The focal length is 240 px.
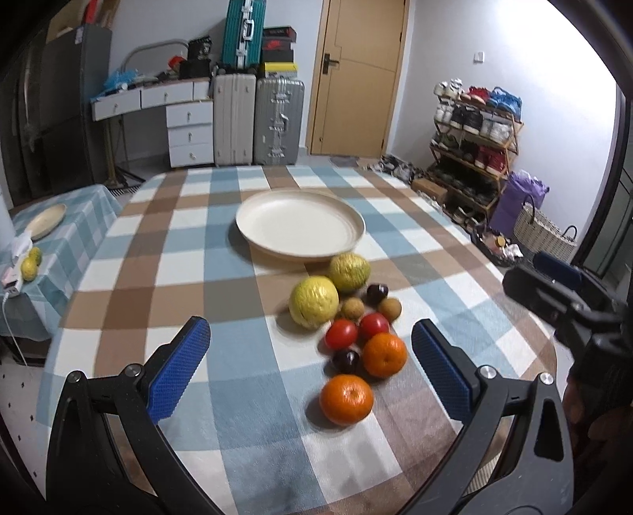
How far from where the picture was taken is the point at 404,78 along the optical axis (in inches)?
80.67

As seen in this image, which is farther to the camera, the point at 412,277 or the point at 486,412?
the point at 412,277

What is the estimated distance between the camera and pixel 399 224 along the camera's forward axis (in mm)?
447

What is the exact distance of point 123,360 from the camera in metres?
0.169

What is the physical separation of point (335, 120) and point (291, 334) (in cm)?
243.4

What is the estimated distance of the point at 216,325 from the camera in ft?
0.750

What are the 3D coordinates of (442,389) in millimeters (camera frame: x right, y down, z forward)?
(51, 54, 72)

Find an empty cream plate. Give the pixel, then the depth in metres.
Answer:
(300, 227), 0.388 metres

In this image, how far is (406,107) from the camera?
7.148ft

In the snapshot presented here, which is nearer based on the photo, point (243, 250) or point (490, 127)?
point (243, 250)

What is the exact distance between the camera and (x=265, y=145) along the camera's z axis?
1.685 metres

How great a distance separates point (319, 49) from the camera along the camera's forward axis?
66.91 inches

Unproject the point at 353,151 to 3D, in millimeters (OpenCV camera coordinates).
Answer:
(476, -1056, 2505)

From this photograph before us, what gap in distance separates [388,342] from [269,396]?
0.369 ft

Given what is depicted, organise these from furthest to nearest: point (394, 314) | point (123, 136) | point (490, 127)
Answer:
1. point (123, 136)
2. point (490, 127)
3. point (394, 314)

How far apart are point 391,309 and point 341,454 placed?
0.157m

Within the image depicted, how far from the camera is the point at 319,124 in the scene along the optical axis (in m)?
2.201

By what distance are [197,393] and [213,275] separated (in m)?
0.151
